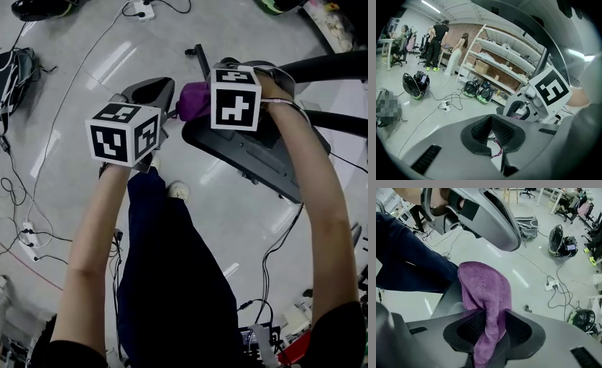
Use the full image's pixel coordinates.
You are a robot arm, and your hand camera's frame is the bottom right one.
Question: What distance is the surface at (474, 285) from the camera at in cm? A rough figure will do. Say it as you would aloud.
Answer: ten centimetres

Question: Compute the depth of the surface at (535, 289) in camera coordinates. I need it in cm. A rough figure will do. Say it as you would aloud.
Answer: sixty-eight centimetres

Question: Camera-wise, the surface at (450, 239) or the surface at (486, 262), which is closer?
Answer: the surface at (486, 262)

Question: Quick one: depth of the surface at (546, 256) in cm? A rough figure will do. Say it as you would aloud.
Answer: seventy-five centimetres

Question: Let me know whether the surface at (499, 264) is farther from the camera than 100 centimetres. (Y/N)
Answer: N

Question: In this image, is the surface at (503, 259) over 50 centimetres away from the camera? (Y/N)
Answer: Y

